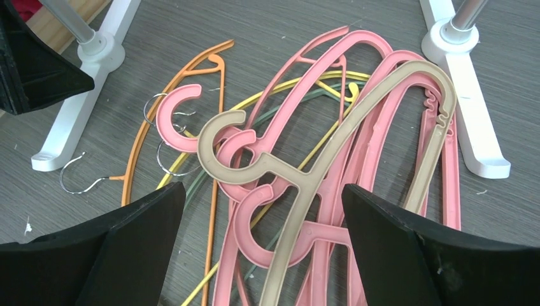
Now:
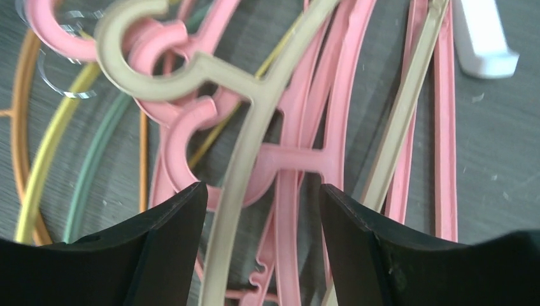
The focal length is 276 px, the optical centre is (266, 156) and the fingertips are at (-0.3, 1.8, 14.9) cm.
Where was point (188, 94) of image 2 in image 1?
[253, 180]
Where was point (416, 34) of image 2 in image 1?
[427, 137]
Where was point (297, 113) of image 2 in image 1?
[331, 197]
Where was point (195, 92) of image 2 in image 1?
[258, 180]
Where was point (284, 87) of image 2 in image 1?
[323, 177]
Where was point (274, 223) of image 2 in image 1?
[310, 281]
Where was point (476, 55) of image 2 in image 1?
[477, 160]
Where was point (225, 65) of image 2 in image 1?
[281, 162]
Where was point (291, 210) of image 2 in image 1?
[324, 271]
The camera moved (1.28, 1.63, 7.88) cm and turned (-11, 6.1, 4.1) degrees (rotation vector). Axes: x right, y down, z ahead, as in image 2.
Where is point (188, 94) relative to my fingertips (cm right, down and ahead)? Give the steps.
Match in image 1: (253, 180)
Lens distortion: small
With the camera's turn undone = (253, 180) rotated by (11, -6.1, -4.1) degrees = (223, 129)
Shift in x = 223 - 188 = 35 px
Pixels from centre = 223 - 266 = -43 px
Depth = (focal length * move right - pixels from centre * move ahead) / shift = (276 * 1.28 - (-43) * 7.88) / 35 = (353.28 - (-338.84)) / 35 = 692.12 / 35 = 19.8 cm
Right of the camera = (x - centre x) * depth / focal length = (188 - 266) * 19.8 / 276 = -5.6 cm
Down from the camera = (y - centre y) * depth / focal length = (94 - 156) * 19.8 / 276 = -4.4 cm
Offset = (right, down, depth) - fingertips = (-5.6, -4.4, 19.8) - (-0.3, 1.8, 14.9) = (-5.3, -6.2, 4.9) cm
Is that point where the fingertips would close? no
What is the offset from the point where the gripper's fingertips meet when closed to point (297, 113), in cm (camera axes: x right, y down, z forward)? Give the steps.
Match in image 1: (331, 197)
Lens distortion: small
With the camera's turn undone = (331, 197) rotated by (11, -6.1, -4.1) degrees = (301, 140)
Shift in y = 140 - 113 = 27 px
Pixels from centre = 140 - 156 = -16 px
Depth = (focal length * move down - pixels from centre * move ahead) / shift = (276 * 1.63 - (-16) * 7.88) / 27 = (449.88 - (-126.08)) / 27 = 575.96 / 27 = 21.3 cm
Right of the camera = (x - centre x) * depth / focal length = (297 - 266) * 21.3 / 276 = 2.4 cm
Down from the camera = (y - centre y) * depth / focal length = (113 - 156) * 21.3 / 276 = -3.3 cm
Offset = (right, down, depth) - fingertips = (2.4, -3.3, 21.3) - (-0.3, 1.8, 14.9) = (2.7, -5.1, 6.4) cm
Is that point where the fingertips would close? no
